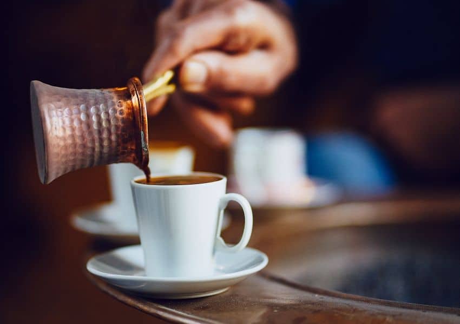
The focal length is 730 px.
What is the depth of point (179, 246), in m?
0.52
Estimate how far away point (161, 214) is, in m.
0.51
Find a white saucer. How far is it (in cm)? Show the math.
Position in the image: (177, 287)
Edge pixels: (91, 272), (266, 264)
Apparent span = √((266 - 91)² + (272 - 264)²) = 175 px
True span ≈ 11.9 cm
Distance from the camera = focal length × true span / apparent span = 730 × 11.9 / 175 = 49.6 cm
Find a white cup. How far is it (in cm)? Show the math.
Position in the image: (185, 225)
Edge pixels: (140, 238), (250, 207)
Apparent span = √((250 - 140)² + (238 - 207)²) = 114 px
True span ≈ 8.0 cm
Distance from the camera = focal length × true span / apparent span = 730 × 8.0 / 114 = 51.2 cm
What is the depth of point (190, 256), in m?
0.52
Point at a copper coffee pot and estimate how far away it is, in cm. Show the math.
Position in the image: (92, 125)
Edge pixels: (34, 141), (174, 89)
Apparent span = √((174 - 34)² + (141 - 89)²) = 149 px
True span ≈ 9.5 cm
Distance from the camera = focal length × true span / apparent span = 730 × 9.5 / 149 = 46.5 cm
